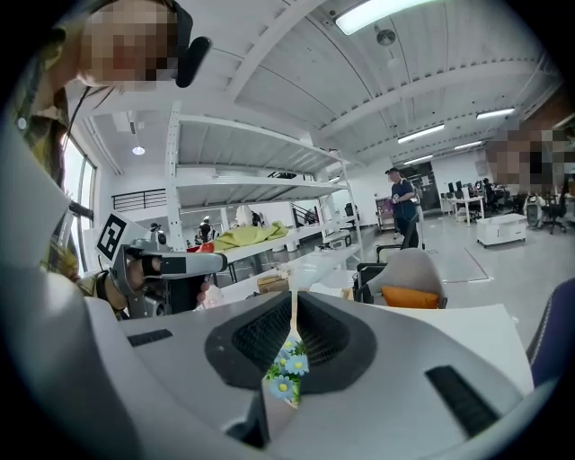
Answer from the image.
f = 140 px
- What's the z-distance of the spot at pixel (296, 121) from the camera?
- roughly 81 in
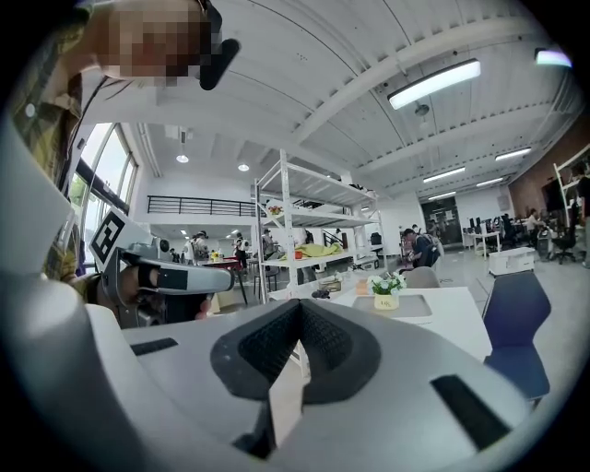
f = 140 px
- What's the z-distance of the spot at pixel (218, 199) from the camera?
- roughly 259 in
